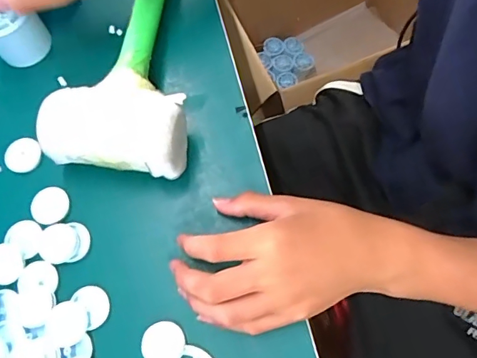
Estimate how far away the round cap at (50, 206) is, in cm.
38.2
